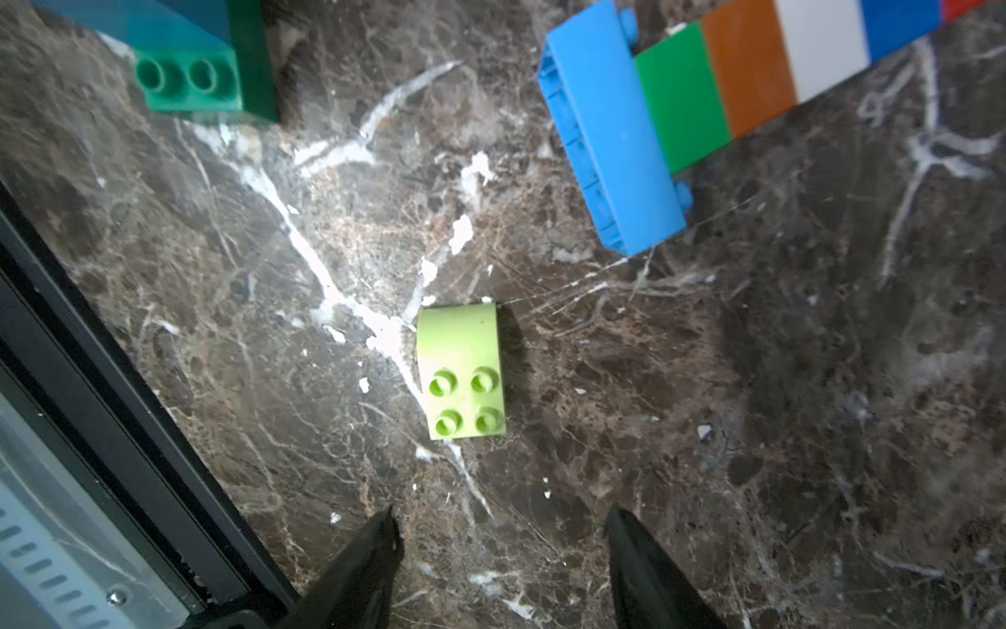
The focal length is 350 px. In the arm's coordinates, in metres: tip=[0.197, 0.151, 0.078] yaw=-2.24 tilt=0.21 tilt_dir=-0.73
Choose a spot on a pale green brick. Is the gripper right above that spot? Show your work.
Pale green brick: at (462, 376)
Where the gripper would land: (499, 426)
Offset right in the image ≈ -0.014 m
Offset up in the image ≈ 0.021 m
Image right, in the arm's axes = (cos(yaw), sin(yaw)) = (cos(-2.24), sin(-2.24)) = (-0.620, -0.784)
Image up, in the arm's axes = (-sin(yaw), cos(yaw)) = (0.784, -0.620)
Move = offset right · image right + offset up · image up = -0.014 · (-0.620, -0.784) + 0.021 · (0.784, -0.620) = (0.025, -0.002) m
New position = tip + move = (0.197, 0.151) + (0.025, -0.002) = (0.222, 0.149) m
Distance to move = √(0.025² + (-0.002)²) = 0.025 m
Lined up (within 0.02 m)? 0.025 ≥ 0.02, so no
